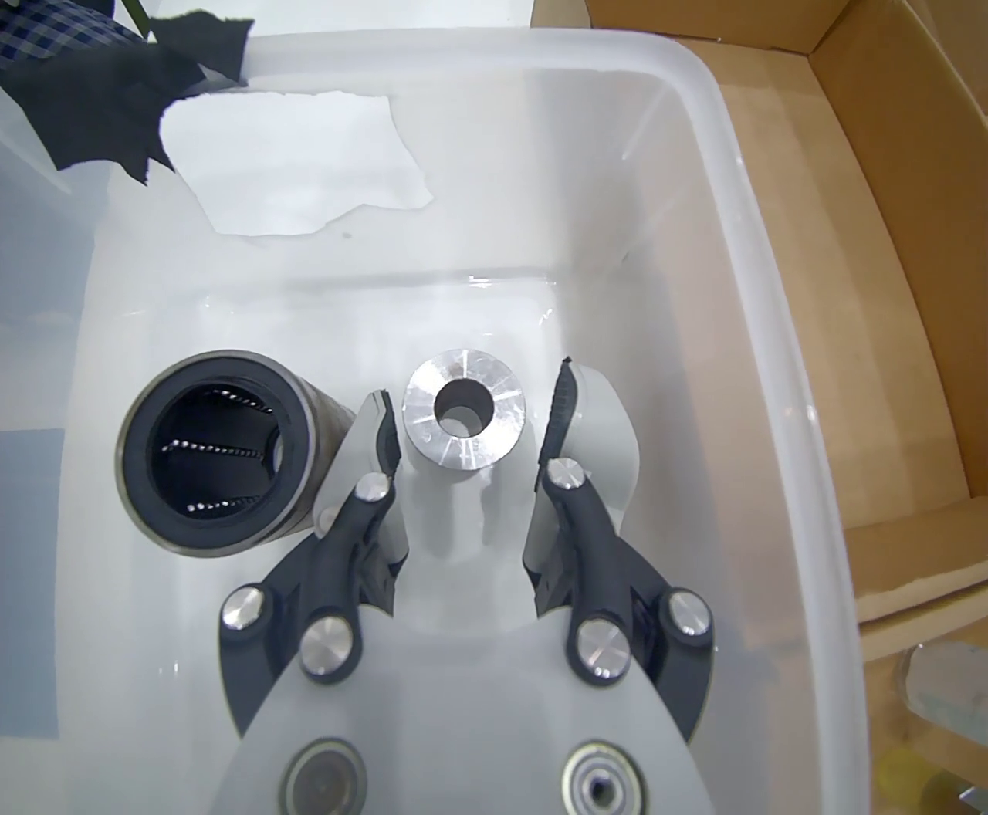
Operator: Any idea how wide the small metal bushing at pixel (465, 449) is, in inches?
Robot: 1.5 in
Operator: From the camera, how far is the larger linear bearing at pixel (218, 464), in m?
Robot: 0.113 m
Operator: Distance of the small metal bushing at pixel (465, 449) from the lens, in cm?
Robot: 11.2 cm
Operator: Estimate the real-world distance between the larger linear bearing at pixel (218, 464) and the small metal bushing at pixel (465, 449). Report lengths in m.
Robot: 0.076 m
